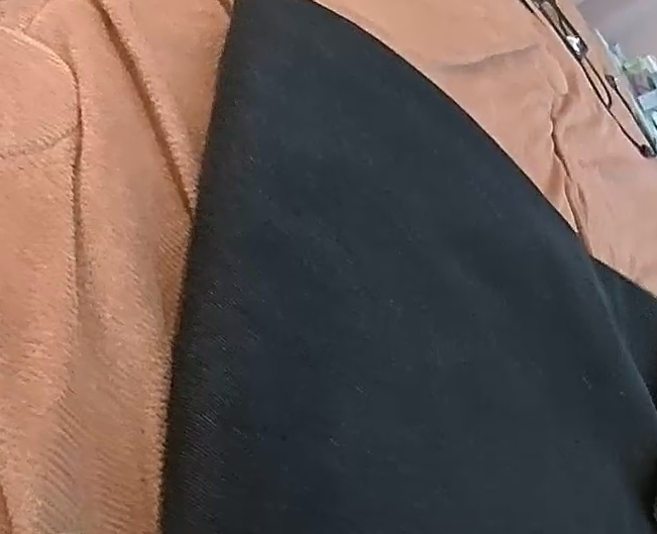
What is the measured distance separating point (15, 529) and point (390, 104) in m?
0.177

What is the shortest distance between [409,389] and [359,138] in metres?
0.078

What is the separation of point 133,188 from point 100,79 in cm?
3.6

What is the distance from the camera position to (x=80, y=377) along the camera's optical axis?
112 millimetres

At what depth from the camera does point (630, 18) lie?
131.7cm

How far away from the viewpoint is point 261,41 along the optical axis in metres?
0.185

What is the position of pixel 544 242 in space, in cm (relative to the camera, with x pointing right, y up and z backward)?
(8.9, 1.3, -24.7)

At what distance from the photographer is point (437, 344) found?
0.180 m

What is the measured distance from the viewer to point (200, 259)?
136mm

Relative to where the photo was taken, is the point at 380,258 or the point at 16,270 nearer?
the point at 16,270

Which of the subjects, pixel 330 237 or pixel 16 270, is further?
pixel 330 237

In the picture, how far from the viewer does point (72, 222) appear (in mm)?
127

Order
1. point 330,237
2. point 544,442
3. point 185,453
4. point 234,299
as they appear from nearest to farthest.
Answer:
point 185,453, point 234,299, point 330,237, point 544,442

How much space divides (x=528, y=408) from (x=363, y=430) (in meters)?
0.083

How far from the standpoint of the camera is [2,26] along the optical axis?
0.458 ft

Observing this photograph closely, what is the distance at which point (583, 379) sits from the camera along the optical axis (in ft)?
0.781

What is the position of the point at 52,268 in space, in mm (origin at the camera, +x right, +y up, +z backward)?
(-56, 1, -119)

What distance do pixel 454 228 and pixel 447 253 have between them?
0.012m

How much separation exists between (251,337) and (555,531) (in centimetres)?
13.3

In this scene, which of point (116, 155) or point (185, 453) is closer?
point (185, 453)

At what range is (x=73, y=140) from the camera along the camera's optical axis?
0.138 metres

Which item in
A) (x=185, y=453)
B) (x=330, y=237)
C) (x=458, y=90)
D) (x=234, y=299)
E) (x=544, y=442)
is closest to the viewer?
(x=185, y=453)

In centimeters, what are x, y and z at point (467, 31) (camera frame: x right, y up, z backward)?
(9.8, 16.0, -39.4)
